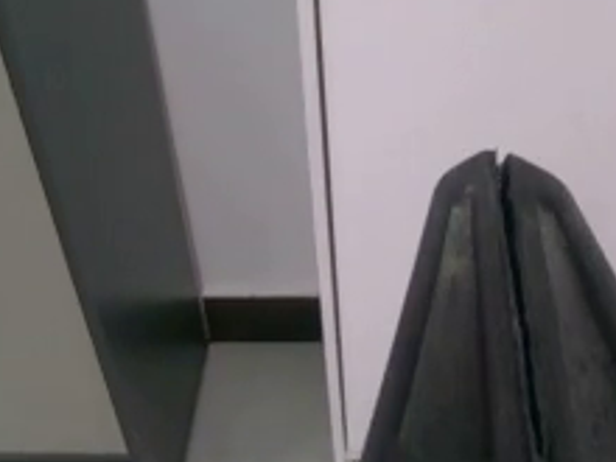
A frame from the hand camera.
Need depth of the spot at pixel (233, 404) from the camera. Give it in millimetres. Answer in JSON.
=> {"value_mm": 1077}
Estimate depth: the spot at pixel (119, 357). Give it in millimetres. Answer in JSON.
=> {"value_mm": 794}
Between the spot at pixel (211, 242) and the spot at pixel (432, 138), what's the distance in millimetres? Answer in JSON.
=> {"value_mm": 492}
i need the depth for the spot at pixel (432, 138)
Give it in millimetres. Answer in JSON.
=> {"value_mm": 608}
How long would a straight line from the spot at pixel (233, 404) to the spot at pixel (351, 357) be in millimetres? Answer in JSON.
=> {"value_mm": 351}
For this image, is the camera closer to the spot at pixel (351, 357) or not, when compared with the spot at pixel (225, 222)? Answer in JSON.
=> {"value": true}
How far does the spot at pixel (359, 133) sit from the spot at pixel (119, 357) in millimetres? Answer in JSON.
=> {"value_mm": 313}
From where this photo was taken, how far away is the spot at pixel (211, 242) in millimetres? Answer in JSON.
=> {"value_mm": 1057}
